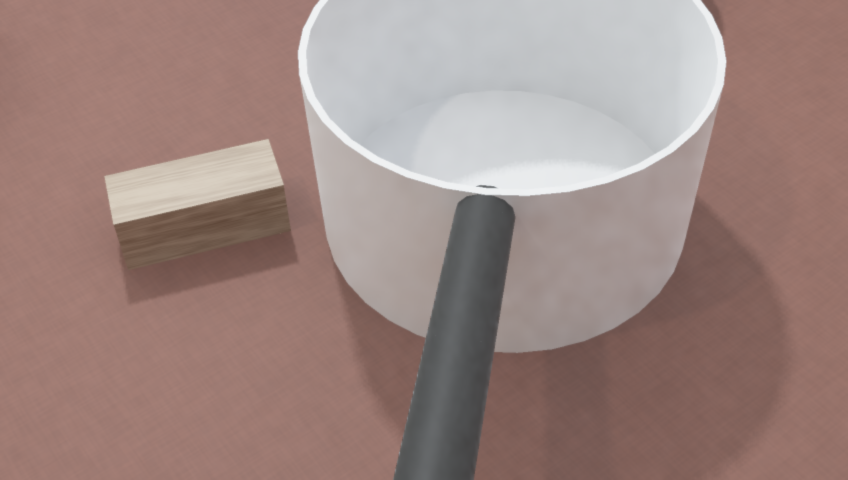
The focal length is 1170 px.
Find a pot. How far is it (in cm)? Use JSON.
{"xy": [504, 131], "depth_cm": 57.1}
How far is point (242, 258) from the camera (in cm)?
52.4
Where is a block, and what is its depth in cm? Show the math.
Position in the image: (197, 204)
Edge pixels: (113, 223), (283, 185)
Size in pixels = √((283 - 113)² + (223 - 185)²) = 174 px
Actual size ≈ 7.4 cm
Depth = focal length · actual size / size in pixels = 1170 · 7.4 / 174 = 49.8 cm
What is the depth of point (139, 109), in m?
0.594
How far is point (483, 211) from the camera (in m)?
0.406
